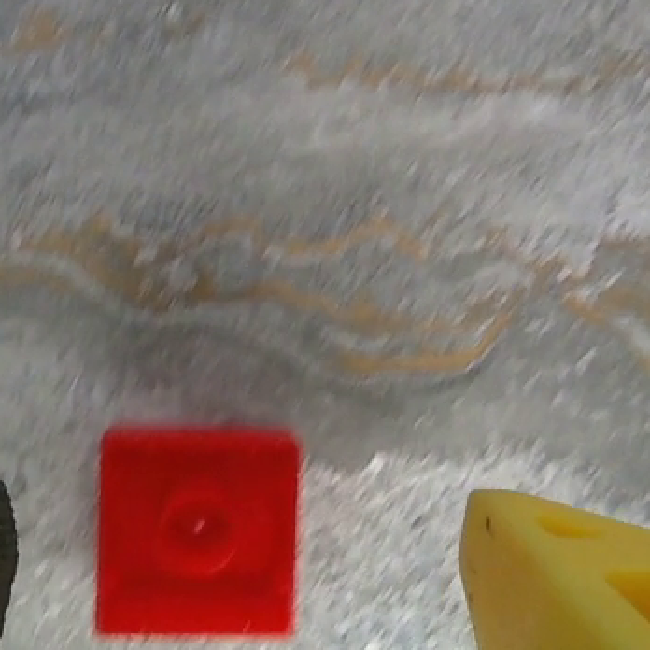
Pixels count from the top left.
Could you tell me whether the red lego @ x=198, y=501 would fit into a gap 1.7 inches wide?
Yep
